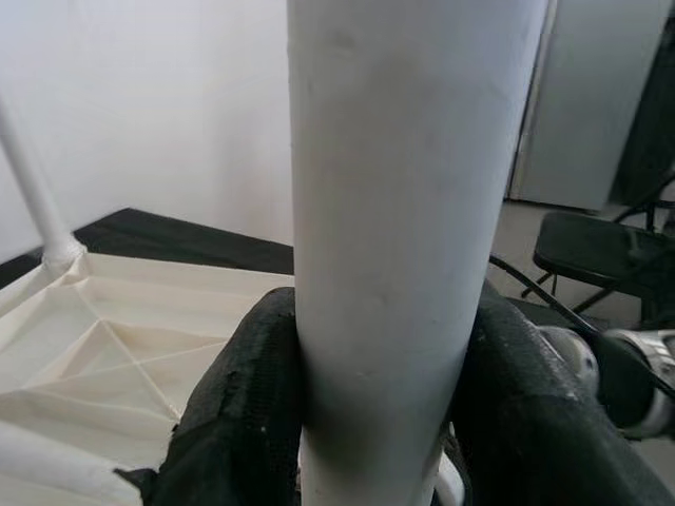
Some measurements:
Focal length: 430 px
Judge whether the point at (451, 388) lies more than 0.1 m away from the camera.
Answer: no
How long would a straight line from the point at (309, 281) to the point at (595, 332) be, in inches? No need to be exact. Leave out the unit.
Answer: 11
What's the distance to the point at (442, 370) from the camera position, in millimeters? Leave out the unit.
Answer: 67
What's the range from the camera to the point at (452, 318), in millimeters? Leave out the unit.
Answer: 63
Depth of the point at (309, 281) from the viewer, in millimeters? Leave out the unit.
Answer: 65
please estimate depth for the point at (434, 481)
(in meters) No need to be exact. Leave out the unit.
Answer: 0.09
